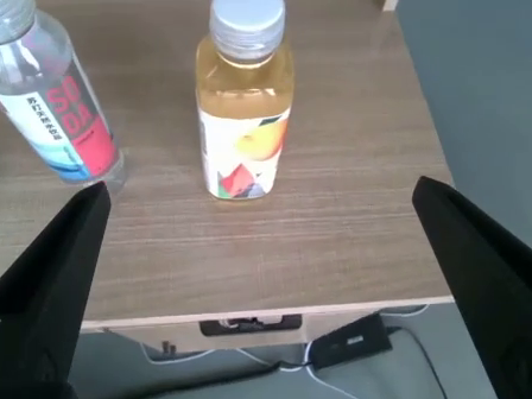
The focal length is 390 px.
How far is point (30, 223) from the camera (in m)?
0.332
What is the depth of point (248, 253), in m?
0.337
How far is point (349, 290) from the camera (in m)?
0.333
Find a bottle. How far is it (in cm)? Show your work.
Location: (23, 63)
Opposite edges: (1, 107), (82, 71)
Span in the image = √((82 − 1)² + (107 − 71)²) = 89 px
Actual span ≈ 5.4 cm
Depth = focal length × actual span / span in the image = 390 × 5.4 / 89 = 23.7 cm
